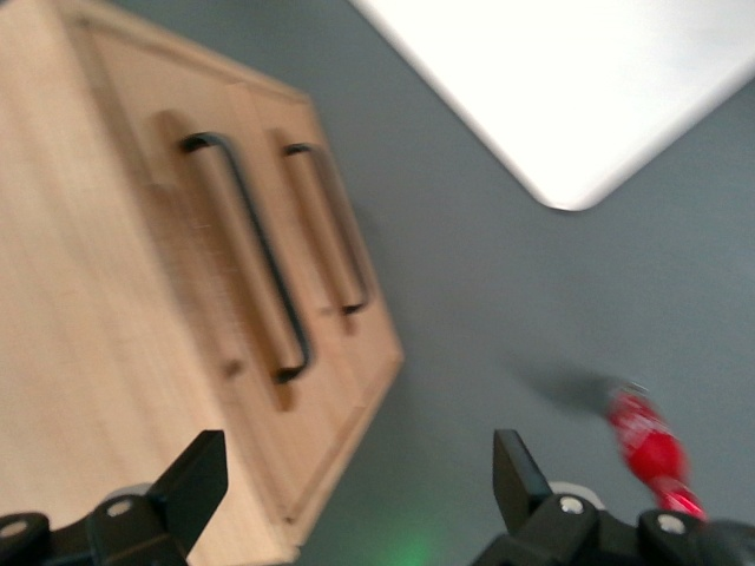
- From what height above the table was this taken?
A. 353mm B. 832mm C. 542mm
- C. 542mm
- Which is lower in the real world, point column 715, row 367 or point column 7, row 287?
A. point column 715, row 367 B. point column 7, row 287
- A. point column 715, row 367
